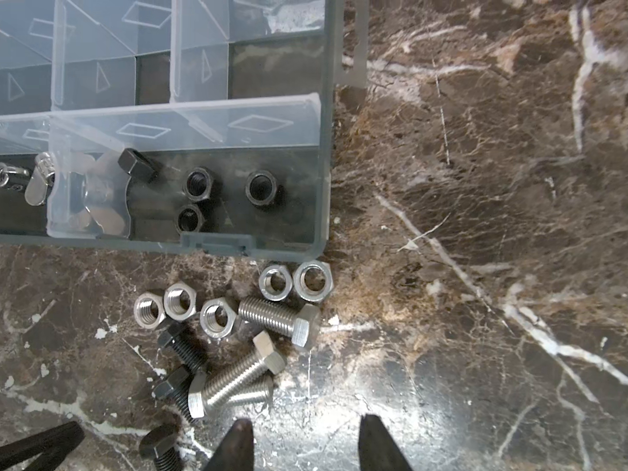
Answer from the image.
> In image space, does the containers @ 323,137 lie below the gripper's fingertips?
No.
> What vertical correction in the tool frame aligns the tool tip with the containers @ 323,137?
74 millimeters up.
